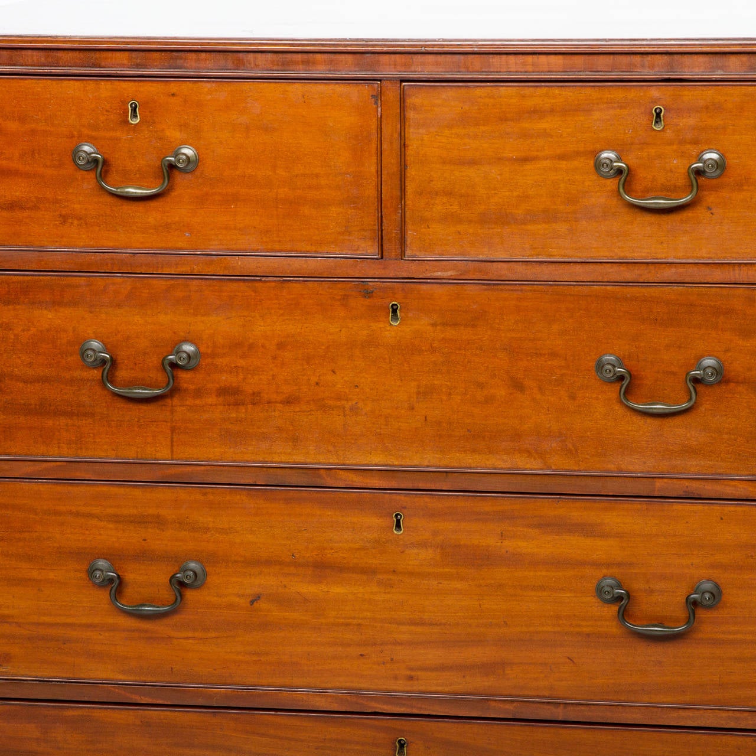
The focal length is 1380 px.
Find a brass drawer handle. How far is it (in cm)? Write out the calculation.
Pixel: (622, 169)
Endpoints: (599, 175), (723, 170)
Size in the image = √((723 − 599)² + (175 − 170)²) = 124 px
Real size ≈ 11.0 cm
Depth = focal length × real size ÷ size in the image = 1380 × 11.0 ÷ 124 = 122.4 cm
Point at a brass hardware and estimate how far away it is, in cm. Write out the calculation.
Pixel: (621, 372)
Endpoints: (596, 374), (717, 382)
Size in the image = √((717 − 596)² + (382 − 374)²) = 121 px
Real size ≈ 11.2 cm
Depth = focal length × real size ÷ size in the image = 1380 × 11.2 ÷ 121 = 127.7 cm
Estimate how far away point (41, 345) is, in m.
1.310
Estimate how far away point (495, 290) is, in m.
1.273
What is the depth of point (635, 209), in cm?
124.9
